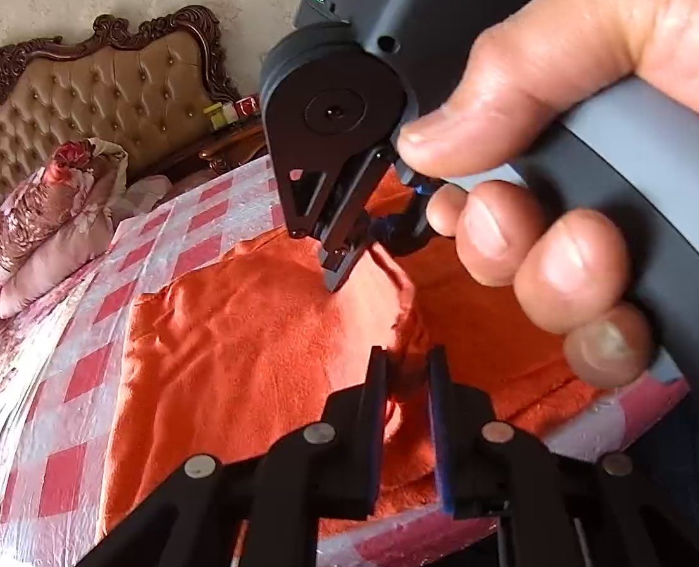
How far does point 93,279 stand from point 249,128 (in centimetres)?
84.4

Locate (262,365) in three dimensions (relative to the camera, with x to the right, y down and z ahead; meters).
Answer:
(-0.047, 0.043, 0.199)

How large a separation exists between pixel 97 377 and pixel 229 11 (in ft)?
5.212

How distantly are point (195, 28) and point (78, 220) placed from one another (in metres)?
0.860

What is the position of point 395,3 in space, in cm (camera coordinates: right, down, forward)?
(0.8, -6.4, 7.2)

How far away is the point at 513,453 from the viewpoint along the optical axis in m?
0.068

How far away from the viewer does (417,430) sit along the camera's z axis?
0.437 ft

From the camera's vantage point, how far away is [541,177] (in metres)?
0.072

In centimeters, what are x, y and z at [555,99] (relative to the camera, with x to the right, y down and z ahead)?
(3.7, -3.4, 5.8)

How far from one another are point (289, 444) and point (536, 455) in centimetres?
5.1

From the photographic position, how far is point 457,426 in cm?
8.2

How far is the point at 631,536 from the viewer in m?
0.042

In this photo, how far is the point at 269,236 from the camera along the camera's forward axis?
299 millimetres

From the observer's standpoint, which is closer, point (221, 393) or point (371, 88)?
point (371, 88)

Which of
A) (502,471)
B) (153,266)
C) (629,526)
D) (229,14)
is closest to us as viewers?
(629,526)

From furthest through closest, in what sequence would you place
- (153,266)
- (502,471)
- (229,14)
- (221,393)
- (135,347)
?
1. (229,14)
2. (153,266)
3. (135,347)
4. (221,393)
5. (502,471)

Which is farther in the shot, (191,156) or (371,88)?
(191,156)

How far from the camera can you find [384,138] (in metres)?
0.113

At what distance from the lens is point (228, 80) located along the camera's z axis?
142.8cm

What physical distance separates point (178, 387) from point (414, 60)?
203 mm

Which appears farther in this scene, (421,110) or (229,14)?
(229,14)

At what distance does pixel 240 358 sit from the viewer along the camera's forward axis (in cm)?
20.9

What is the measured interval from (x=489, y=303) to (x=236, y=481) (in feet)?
0.453
